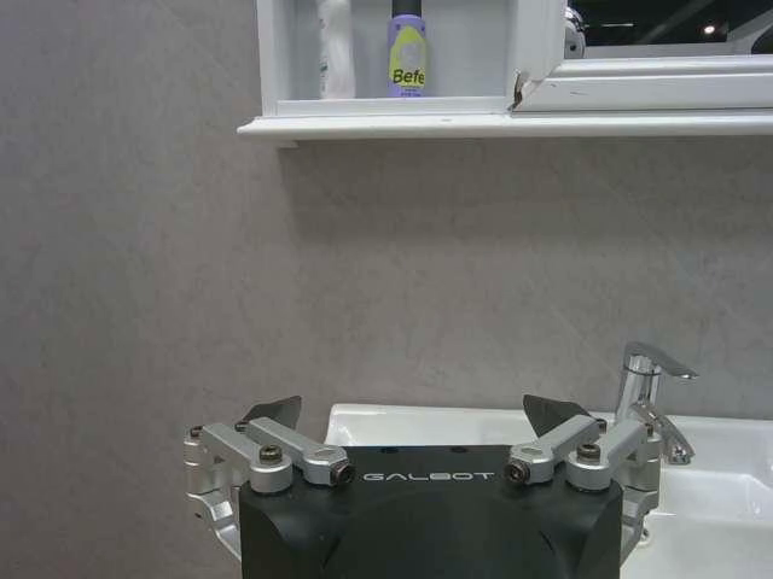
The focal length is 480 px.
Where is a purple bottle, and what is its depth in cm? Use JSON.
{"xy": [406, 27], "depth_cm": 51.8}
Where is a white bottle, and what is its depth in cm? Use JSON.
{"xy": [336, 54], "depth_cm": 52.9}
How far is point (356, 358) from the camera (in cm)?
68.6
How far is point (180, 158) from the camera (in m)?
0.655
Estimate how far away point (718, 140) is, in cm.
57.9
